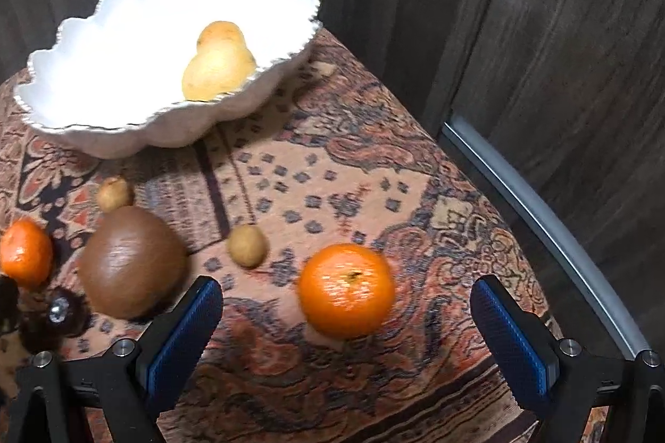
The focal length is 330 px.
Input: To stack the orange seen at <345, 288> on top of the brown kiwi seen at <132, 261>, which way across the picture must the orange seen at <345, 288> be moved, left or right?
Output: left
Input: Dragging a cursor across the photo from the right edge to the left edge, which would it pass first, the brown kiwi or the orange seen at <345, 288>?
Output: the orange
